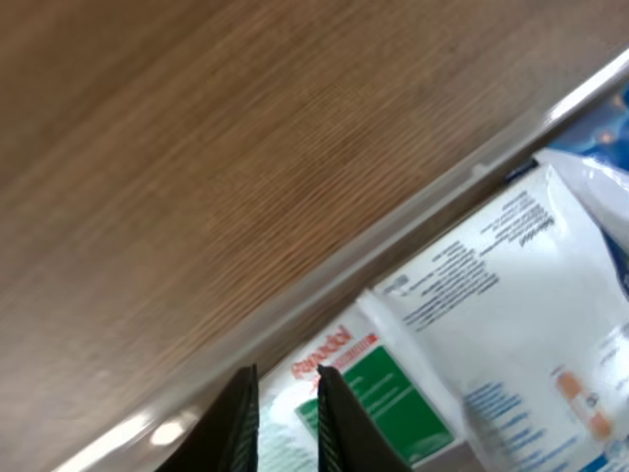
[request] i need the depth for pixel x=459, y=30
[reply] 207 millimeters
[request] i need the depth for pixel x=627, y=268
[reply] 149 millimeters
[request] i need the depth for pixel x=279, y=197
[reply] 197 millimeters
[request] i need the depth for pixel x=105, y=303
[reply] 191 millimeters
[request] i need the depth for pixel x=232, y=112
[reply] 202 millimeters
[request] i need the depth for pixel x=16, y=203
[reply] 197 millimeters
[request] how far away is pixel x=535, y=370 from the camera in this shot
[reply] 142 millimeters
